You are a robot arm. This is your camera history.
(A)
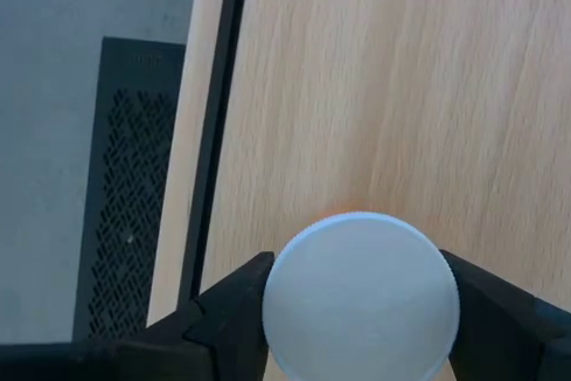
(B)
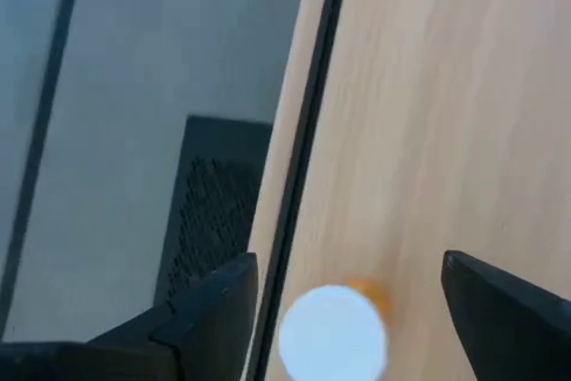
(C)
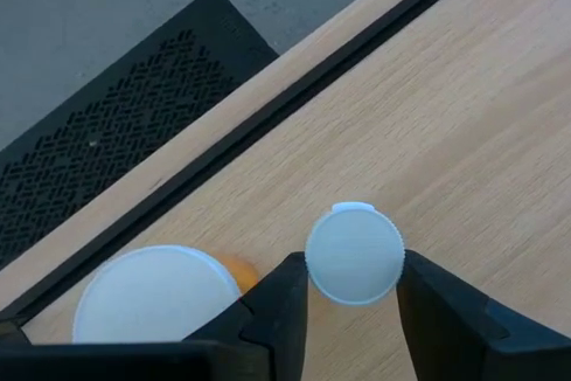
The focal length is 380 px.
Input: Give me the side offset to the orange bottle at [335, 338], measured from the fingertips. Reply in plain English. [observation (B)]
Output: Relative to the jaws, the side-to-side position of the orange bottle at [335, 338] is 0.2cm to the left.
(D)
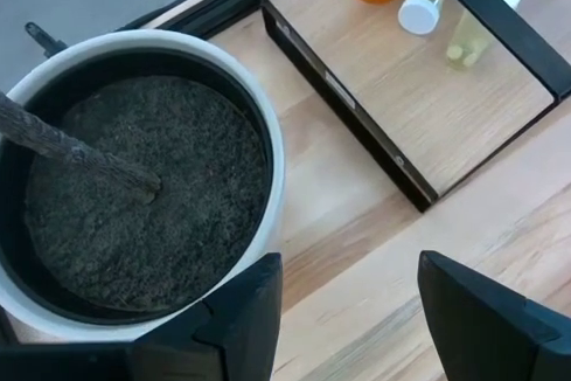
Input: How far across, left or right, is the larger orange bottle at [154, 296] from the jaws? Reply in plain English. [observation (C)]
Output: I need to move sideways to line up with the larger orange bottle at [154, 296], and the move is 5.2cm to the left.
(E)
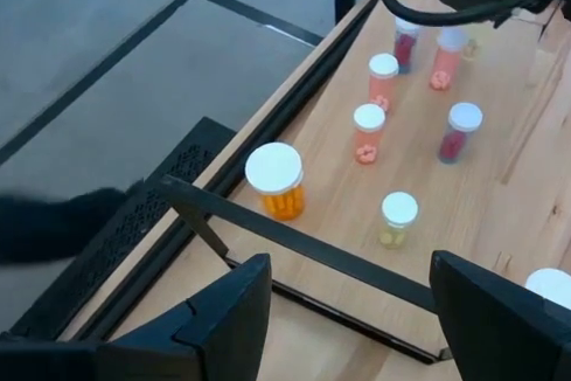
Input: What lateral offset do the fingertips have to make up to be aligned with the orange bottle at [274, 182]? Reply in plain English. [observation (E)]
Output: The off-center distance of the orange bottle at [274, 182] from the gripper centerline is 4.3cm to the left.
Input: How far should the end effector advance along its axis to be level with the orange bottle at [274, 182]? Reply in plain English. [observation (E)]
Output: For the fingertips to be even with the orange bottle at [274, 182], the arm must advance 18.7cm.
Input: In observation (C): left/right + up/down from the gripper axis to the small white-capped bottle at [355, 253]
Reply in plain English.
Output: The horizontal and vertical correction to target the small white-capped bottle at [355, 253] is 0.0cm to the right and 1.1cm up.
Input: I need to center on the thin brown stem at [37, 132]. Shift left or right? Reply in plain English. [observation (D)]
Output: To line up with the thin brown stem at [37, 132], the gripper must shift left.
